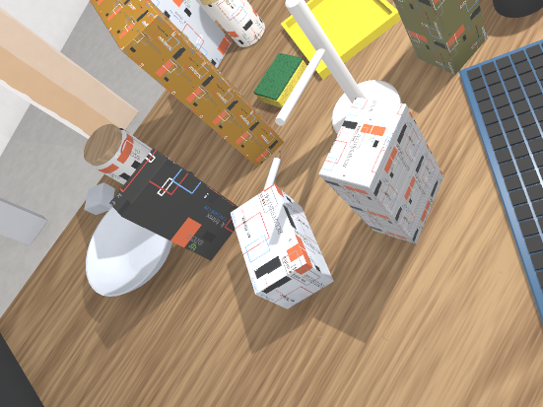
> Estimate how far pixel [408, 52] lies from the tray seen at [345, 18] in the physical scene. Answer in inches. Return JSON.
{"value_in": 6.2}
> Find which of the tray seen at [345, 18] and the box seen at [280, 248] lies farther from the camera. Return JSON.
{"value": "tray"}
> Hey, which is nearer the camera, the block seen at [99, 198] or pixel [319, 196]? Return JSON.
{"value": "pixel [319, 196]"}
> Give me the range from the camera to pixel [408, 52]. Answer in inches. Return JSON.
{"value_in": 27.3}
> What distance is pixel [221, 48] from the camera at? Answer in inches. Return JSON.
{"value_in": 36.3}
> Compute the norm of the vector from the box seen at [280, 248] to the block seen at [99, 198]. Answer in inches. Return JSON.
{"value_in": 18.3}
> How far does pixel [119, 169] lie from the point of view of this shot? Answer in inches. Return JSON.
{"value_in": 33.1}
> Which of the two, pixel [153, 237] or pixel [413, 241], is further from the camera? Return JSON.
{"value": "pixel [153, 237]"}
